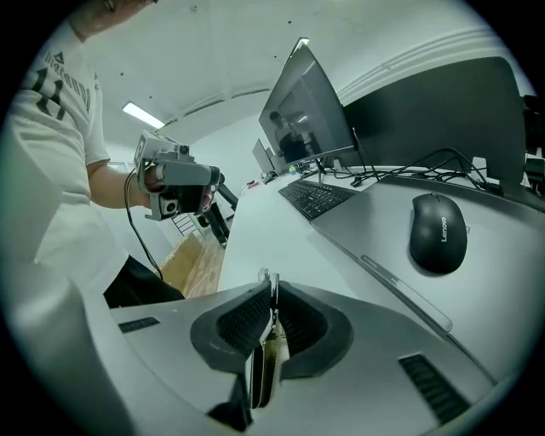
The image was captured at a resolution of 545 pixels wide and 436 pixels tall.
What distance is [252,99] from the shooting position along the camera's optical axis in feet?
10.262

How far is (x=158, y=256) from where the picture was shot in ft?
8.009

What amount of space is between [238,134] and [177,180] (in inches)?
160.95

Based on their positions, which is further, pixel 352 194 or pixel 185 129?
pixel 185 129

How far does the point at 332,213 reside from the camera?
0.234 meters

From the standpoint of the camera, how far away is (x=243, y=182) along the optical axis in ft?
11.955

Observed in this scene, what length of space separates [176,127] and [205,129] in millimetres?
989

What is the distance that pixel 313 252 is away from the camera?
0.200 m

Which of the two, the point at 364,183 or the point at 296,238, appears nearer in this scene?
the point at 296,238

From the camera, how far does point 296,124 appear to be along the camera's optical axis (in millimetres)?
465

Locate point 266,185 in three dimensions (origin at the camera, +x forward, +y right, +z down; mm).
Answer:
(1280, -80, -339)

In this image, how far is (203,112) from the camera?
9.755 ft

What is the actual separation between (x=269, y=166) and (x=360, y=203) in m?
1.395

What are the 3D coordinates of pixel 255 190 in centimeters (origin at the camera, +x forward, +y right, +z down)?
(128.3, -19.3, -28.7)

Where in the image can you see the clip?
(271, 335)

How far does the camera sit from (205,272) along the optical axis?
1782mm

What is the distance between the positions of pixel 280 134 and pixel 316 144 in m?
0.281

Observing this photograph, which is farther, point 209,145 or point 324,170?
point 209,145
